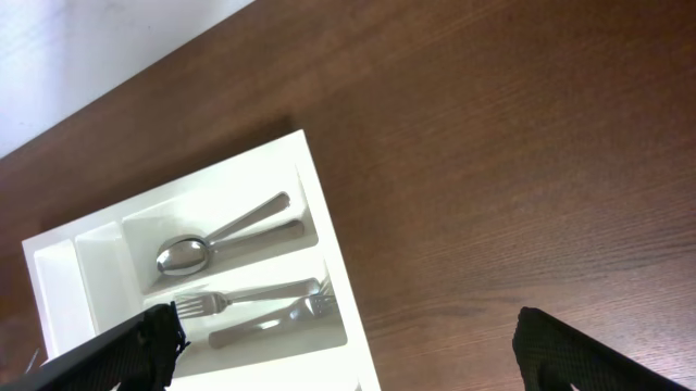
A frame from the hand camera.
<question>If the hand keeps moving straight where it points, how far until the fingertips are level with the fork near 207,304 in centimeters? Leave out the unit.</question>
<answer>26.6</answer>
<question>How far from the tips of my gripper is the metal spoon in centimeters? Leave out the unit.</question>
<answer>39.1</answer>
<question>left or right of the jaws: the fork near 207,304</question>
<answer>left</answer>
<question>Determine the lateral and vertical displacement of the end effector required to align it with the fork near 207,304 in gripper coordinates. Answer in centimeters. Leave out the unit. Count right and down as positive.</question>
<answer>(-17.2, 23.4)</answer>
